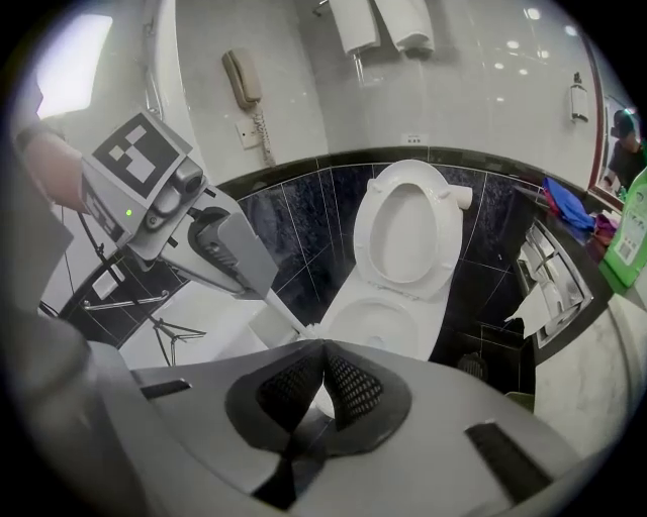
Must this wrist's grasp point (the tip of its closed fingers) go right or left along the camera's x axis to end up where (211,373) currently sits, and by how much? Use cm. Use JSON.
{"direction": "left", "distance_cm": 4.1}

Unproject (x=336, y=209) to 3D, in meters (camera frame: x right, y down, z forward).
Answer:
(0.062, -0.292, 0.846)

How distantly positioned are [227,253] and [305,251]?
59.8cm

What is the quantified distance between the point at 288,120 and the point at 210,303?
3.101 feet

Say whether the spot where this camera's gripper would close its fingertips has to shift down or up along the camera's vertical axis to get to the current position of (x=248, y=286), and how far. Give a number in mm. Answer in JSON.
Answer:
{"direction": "up", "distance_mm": 25}

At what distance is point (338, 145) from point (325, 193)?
23.9cm

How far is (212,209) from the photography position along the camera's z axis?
0.458 feet

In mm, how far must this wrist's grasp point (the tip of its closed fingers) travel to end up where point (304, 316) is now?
798

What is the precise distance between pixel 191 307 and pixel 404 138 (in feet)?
4.410

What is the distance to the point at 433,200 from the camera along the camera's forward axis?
1.155 feet

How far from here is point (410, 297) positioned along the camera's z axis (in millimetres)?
512

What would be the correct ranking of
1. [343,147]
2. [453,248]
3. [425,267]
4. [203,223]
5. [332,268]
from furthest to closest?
[332,268] > [343,147] > [425,267] > [453,248] > [203,223]

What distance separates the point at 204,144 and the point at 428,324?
855mm

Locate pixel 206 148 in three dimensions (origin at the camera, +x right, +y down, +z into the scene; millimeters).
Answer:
(-316, -298, 292)

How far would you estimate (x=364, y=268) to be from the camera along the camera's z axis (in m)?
0.576

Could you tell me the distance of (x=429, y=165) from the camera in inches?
12.99

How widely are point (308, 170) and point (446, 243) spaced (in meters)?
0.590

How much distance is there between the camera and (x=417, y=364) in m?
0.058

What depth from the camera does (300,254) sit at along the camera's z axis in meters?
0.707

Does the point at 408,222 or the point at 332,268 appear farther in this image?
the point at 332,268

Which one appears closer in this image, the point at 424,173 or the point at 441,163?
the point at 424,173

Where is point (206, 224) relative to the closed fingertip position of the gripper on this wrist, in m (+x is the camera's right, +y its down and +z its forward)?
(-0.120, -0.092, 0.031)

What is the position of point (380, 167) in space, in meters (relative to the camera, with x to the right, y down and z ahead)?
(0.239, -0.404, 0.578)

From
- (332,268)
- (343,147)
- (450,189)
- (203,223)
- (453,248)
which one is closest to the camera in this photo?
(203,223)

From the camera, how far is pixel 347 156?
62.9 centimetres

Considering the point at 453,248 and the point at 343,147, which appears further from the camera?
the point at 343,147

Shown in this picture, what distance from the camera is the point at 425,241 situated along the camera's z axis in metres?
0.427
